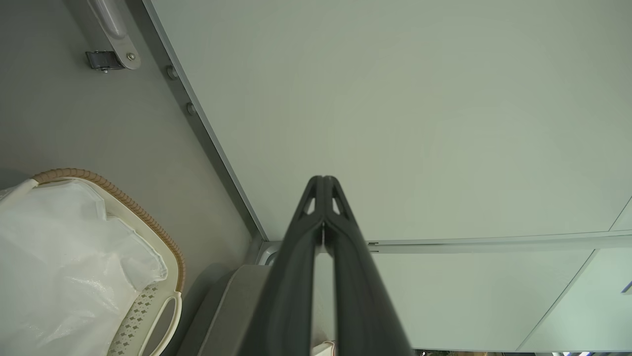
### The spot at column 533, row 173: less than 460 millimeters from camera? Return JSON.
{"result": false}

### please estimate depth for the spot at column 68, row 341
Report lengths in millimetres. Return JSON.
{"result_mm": 316}

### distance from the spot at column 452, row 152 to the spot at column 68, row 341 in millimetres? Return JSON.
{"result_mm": 800}

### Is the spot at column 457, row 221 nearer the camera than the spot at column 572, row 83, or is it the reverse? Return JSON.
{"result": "spot at column 572, row 83"}

